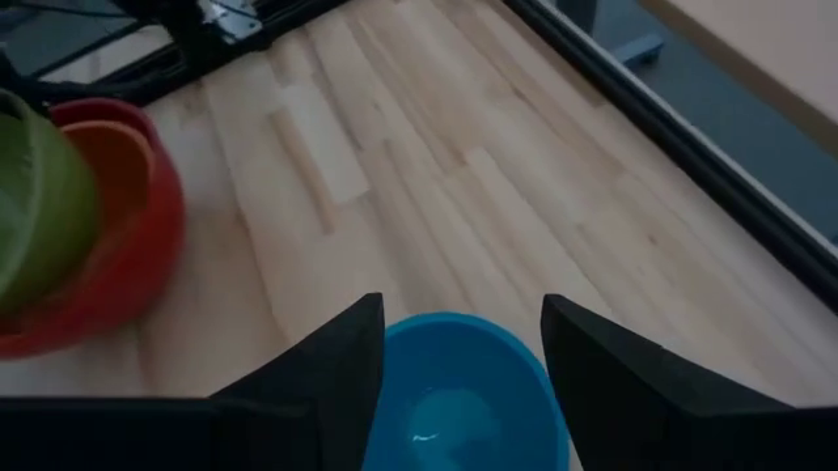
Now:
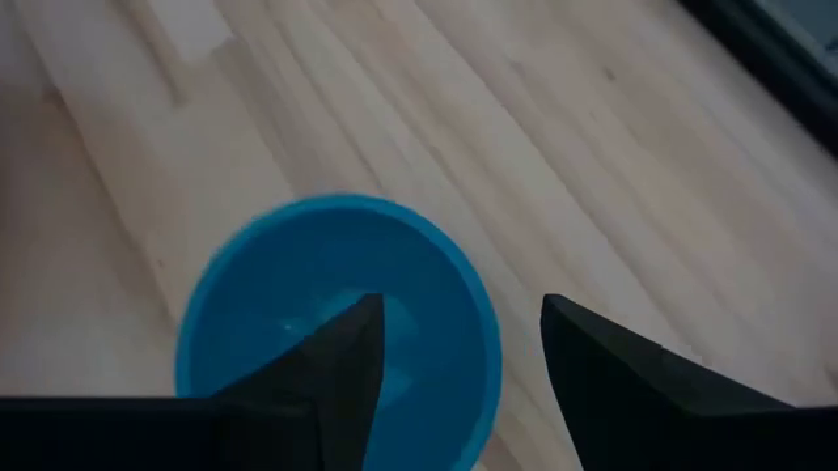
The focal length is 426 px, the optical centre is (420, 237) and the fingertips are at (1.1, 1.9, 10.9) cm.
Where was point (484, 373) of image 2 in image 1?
[555, 457]
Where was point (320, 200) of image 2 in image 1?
[427, 316]
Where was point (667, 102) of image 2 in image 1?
[698, 263]
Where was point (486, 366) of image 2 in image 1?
[557, 453]
